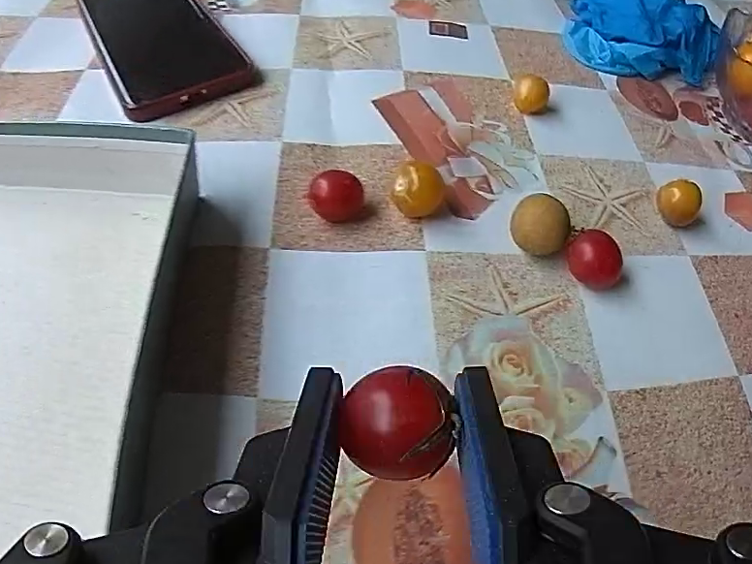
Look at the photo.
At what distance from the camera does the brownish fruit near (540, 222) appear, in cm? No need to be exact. 23
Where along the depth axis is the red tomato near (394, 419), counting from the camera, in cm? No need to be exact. 10
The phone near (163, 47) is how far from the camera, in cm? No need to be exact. 31
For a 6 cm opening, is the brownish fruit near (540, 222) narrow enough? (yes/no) Yes
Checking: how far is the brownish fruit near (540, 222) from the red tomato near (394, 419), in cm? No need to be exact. 15
